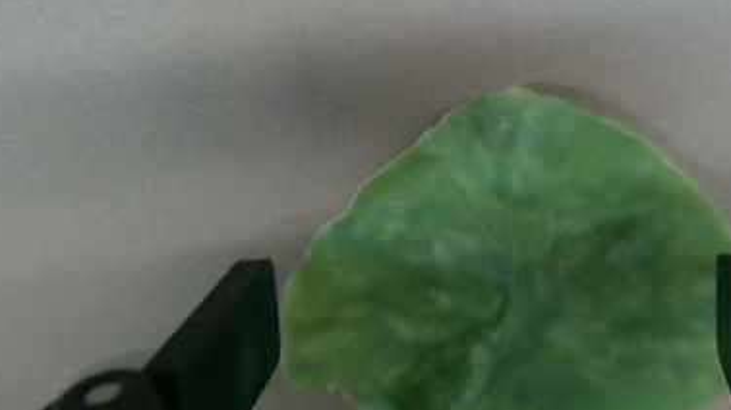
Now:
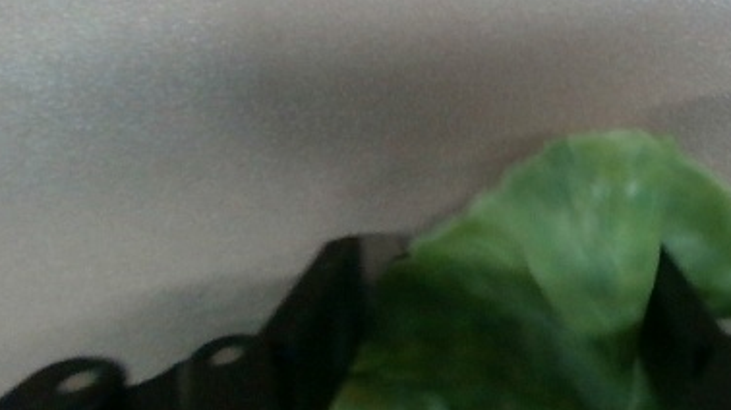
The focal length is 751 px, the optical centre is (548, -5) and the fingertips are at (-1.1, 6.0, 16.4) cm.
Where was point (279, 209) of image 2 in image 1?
[311, 175]
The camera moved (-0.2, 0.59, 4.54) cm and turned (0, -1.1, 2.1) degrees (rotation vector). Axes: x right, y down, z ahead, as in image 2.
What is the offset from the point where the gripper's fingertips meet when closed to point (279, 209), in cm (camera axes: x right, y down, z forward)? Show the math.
Match in image 1: (311, 175)
Lens distortion: small
Corrected for the turn = (311, 175) rotated by (0, 1.1, -2.1) degrees = (333, 182)
Shift in x = 333 − 279 = 54 px
Pixels from centre = 333 − 548 = -215 px
Depth = (focal length × move right − pixels from centre × move ahead) ÷ shift = (751 × (-0.2) − (-215) × 4.54) ÷ 54 = (-150.2 − (-976.1)) ÷ 54 = 825.9 ÷ 54 = 15.3 cm
Right of the camera = (x − centre x) × depth ÷ focal length = (279 − 548) × 15.3 ÷ 751 = -5.5 cm
Down from the camera = (y − centre y) × depth ÷ focal length = (209 − (-5)) × 15.3 ÷ 751 = 4.4 cm
From the fingertips = (right, down, depth) − fingertips = (-5.5, 4.4, 15.3) − (-1.1, 6.0, 16.4) = (-4.4, -1.6, -1.1) cm
Between the fingers? maybe
